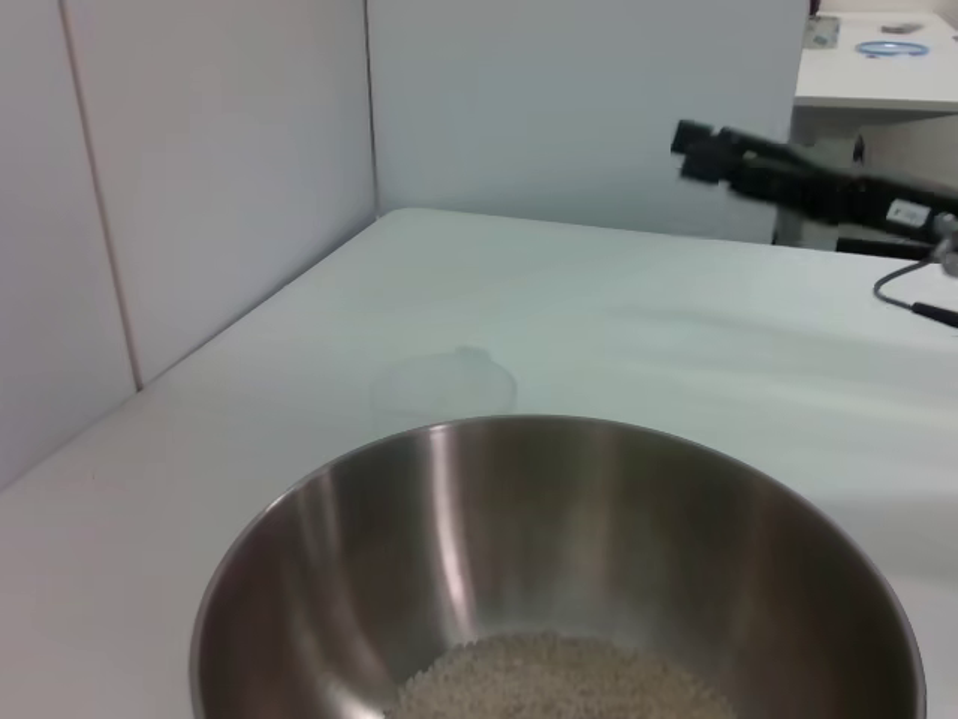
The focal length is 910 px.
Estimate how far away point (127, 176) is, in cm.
55.6
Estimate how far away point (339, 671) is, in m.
0.348
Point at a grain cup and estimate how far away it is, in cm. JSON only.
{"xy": [445, 385], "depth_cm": 59.6}
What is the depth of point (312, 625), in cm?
34.1
